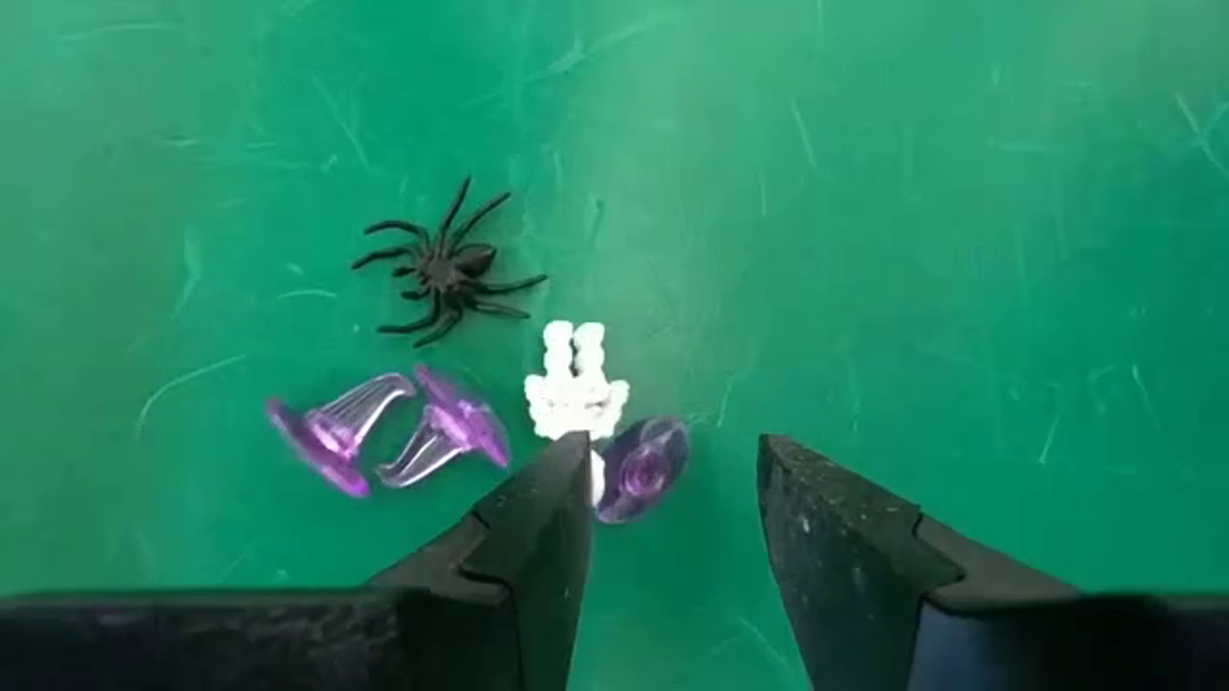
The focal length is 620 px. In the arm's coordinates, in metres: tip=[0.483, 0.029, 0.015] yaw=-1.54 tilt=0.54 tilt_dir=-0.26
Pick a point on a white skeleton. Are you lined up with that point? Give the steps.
White skeleton: pixel (575, 392)
Spot straight below the gripper: (657, 460)
Error right in the image: about -0.018 m
Error up in the image: about 0.014 m
Image right, in the arm's axes = (cos(yaw), sin(yaw)) = (cos(-1.54), sin(-1.54)) = (0.031, -1.000)
Image up, in the arm's axes = (-sin(yaw), cos(yaw)) = (1.000, 0.031)
Move = error right * image right + error up * image up = -0.018 * (0.031, -1.000) + 0.014 * (1.000, 0.031) = (0.013, 0.018) m
Goal = tip + move = (0.483, 0.029) + (0.013, 0.018) = (0.496, 0.047) m
Distance to move = sqrt(0.013^2 + 0.018^2) = 0.022 m
Lined up (within 0.02 m)? 0.022 >= 0.02, so no
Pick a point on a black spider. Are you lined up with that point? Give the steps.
Black spider: pixel (446, 269)
Spot straight below the gripper: (657, 460)
Error right in the image: about -0.043 m
Error up in the image: about 0.036 m
Image right, in the arm's axes = (cos(yaw), sin(yaw)) = (cos(-1.54), sin(-1.54)) = (0.031, -1.000)
Image up, in the arm's axes = (-sin(yaw), cos(yaw)) = (1.000, 0.031)
Move = error right * image right + error up * image up = -0.043 * (0.031, -1.000) + 0.036 * (1.000, 0.031) = (0.035, 0.044) m
Goal = tip + move = (0.483, 0.029) + (0.035, 0.044) = (0.518, 0.073) m
Distance to move = sqrt(0.035^2 + 0.044^2) = 0.056 m
Lined up (within 0.02 m)? 0.056 >= 0.02, so no
